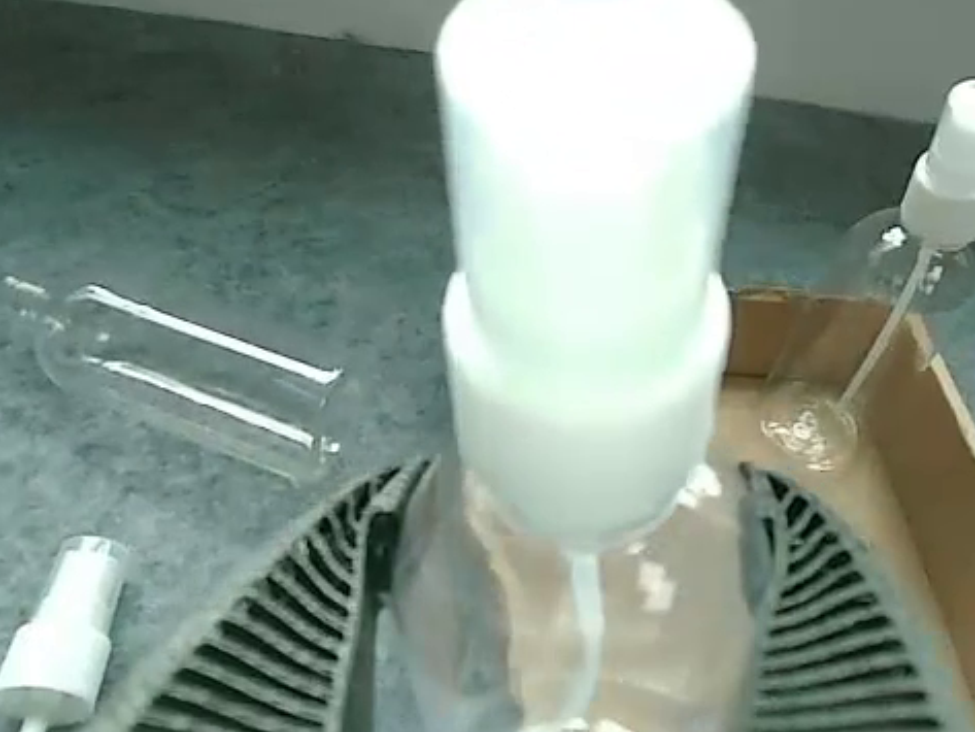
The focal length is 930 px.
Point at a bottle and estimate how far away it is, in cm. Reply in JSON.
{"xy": [910, 258], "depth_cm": 26.6}
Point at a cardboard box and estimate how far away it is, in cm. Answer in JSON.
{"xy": [924, 491], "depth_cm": 30.7}
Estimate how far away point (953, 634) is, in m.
0.29
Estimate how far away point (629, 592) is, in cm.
8.9
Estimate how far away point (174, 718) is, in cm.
7.6
